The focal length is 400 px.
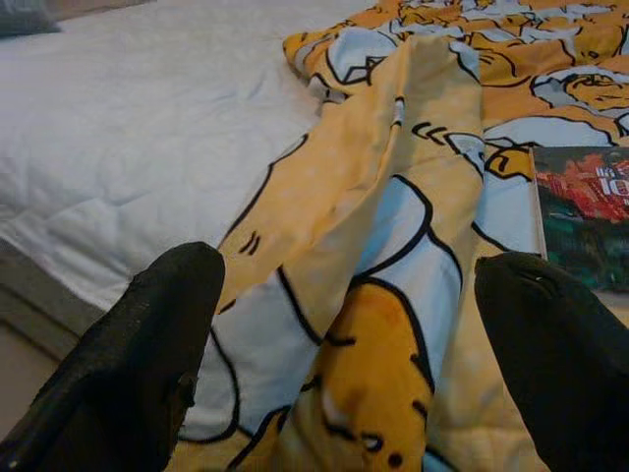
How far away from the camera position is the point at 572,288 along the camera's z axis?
0.075 metres

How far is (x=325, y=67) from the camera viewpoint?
519mm

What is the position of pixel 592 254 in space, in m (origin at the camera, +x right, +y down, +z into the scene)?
(0.215, 0.014, 0.315)

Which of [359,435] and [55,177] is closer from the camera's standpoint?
[359,435]

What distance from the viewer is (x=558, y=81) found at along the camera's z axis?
23.71 inches

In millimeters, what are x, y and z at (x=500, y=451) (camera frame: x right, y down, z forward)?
(117, 139, 258)

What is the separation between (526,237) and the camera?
0.338m

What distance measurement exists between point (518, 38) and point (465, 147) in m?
0.555

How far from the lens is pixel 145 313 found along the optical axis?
0.223ft

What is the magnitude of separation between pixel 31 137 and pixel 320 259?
521mm

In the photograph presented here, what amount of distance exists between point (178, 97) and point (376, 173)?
0.451m

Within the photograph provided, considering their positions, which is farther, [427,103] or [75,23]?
[75,23]

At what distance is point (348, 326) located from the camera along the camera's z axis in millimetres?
297

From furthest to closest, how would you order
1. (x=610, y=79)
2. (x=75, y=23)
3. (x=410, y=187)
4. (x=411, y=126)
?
(x=75, y=23)
(x=610, y=79)
(x=411, y=126)
(x=410, y=187)

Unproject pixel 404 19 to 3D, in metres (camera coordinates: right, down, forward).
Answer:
(0.194, -0.491, 0.906)

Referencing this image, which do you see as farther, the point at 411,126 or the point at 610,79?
the point at 610,79

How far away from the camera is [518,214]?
36.1cm

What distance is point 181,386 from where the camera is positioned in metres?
0.075

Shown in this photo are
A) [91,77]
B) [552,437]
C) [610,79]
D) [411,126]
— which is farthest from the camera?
[91,77]

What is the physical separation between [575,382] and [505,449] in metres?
0.234

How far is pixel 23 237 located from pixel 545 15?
3.668ft

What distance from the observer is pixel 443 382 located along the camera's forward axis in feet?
0.898

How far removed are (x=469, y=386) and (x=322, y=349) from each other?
10.8cm
